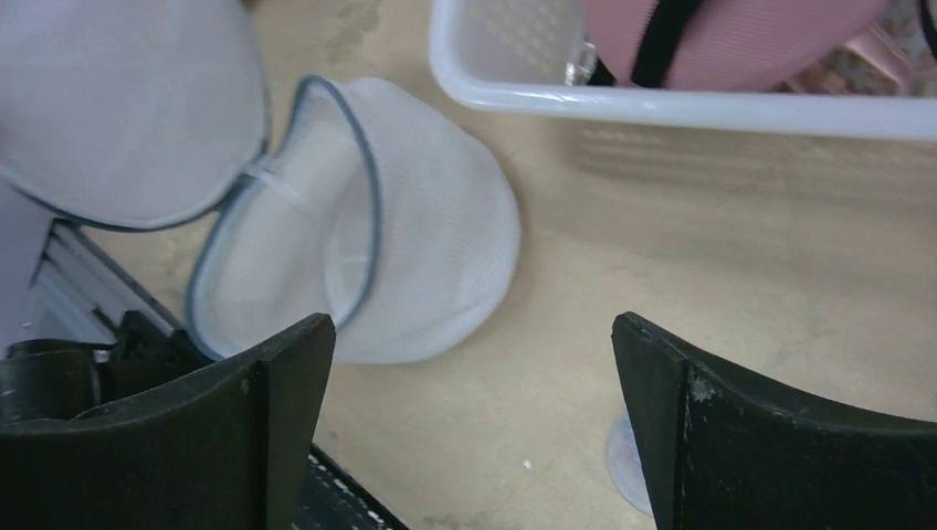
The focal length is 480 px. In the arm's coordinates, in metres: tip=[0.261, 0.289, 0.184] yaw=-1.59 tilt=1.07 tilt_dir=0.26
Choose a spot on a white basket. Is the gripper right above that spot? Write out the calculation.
White basket: pixel (505, 43)
Where the gripper would land: (597, 323)
Offset right in the picture: about -0.027 m
Offset up in the picture: about 0.152 m
Picture right, in the arm's axes = (cos(yaw), sin(yaw)) = (cos(-1.59), sin(-1.59)) = (-0.019, -1.000)
Picture up, in the arm's axes = (-sin(yaw), cos(yaw)) = (1.000, -0.019)
Move = offset right * picture right + offset up * picture up = -0.027 * (-0.019, -1.000) + 0.152 * (1.000, -0.019) = (0.153, 0.024) m
Target = tip + move = (0.261, 0.289) + (0.153, 0.024) = (0.414, 0.313) m
Length of the move = sqrt(0.153^2 + 0.024^2) = 0.155 m
Lined up (within 0.02 m)? 0.155 >= 0.02, so no
